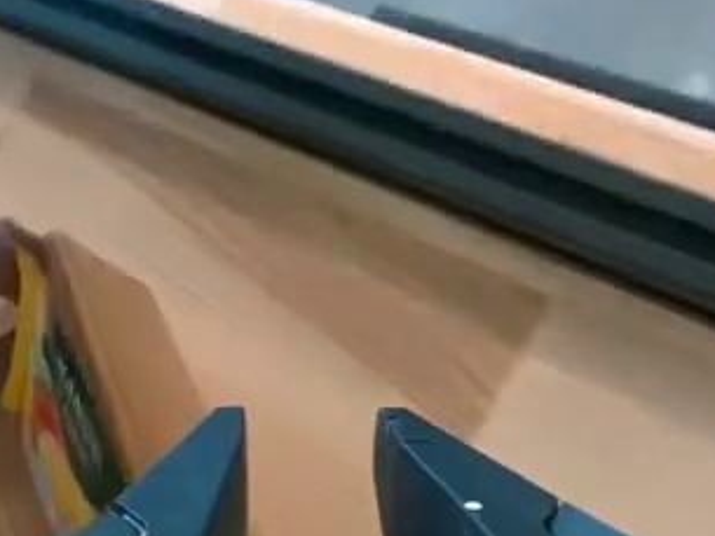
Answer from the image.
Question: Depth estimate for the spot at 376,370, please.
Answer: About 193 mm

Question: Tell me by how much the spot at 41,230 is farther from the camera than the spot at 554,143.
Answer: About 43 mm

Question: Work out how far the spot at 230,511 is from the camera's viewpoint.
Answer: About 78 mm

Question: What's the depth to the spot at 390,36?
Answer: About 209 mm

